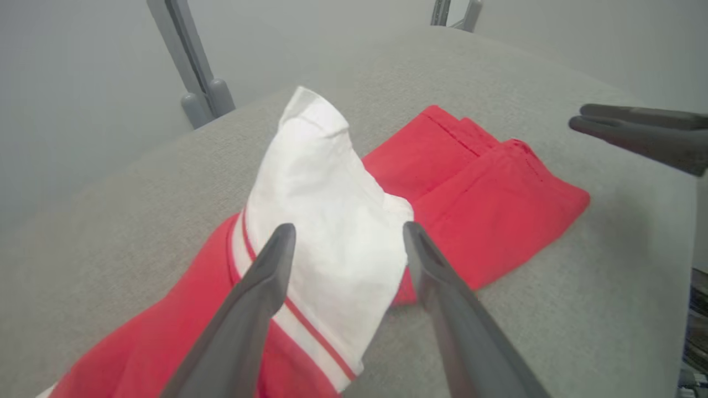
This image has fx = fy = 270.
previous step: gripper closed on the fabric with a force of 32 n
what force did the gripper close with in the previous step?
32 n
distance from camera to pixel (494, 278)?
18.2 cm
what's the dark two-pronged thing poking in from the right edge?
it looks like the fingers of another gripper.
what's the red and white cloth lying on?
a light grey tabletop
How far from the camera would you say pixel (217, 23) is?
53.1 cm
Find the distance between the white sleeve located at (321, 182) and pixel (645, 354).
24.9 cm
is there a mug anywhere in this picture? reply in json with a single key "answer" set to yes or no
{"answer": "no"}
